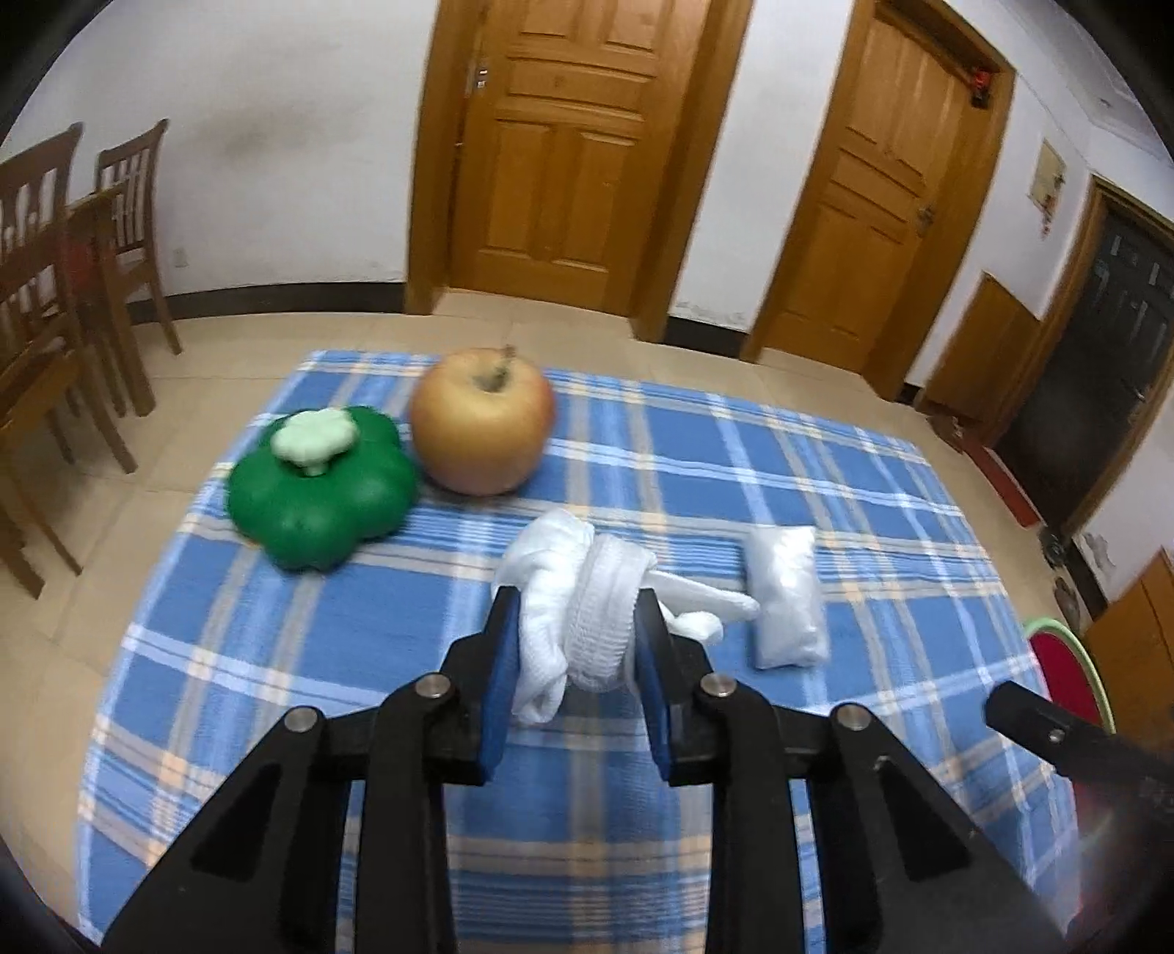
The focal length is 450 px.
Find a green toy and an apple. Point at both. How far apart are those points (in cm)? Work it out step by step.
Green toy: pixel (320, 489), depth ~ 16.5 cm
Apple: pixel (481, 419), depth ~ 18.0 cm
Difference in the image plane ~ 7.3 cm
Depth difference = 18.0 - 16.5 = 1.5 cm
Distance = sqrt(difference in the image plane**2 + depth difference**2) = sqrt(7.3**2 + 1.5**2) = 7.5 cm
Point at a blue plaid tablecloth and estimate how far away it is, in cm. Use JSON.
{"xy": [734, 470], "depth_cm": 26.8}
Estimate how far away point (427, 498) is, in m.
0.207
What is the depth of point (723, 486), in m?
0.255
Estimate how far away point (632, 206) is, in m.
1.488
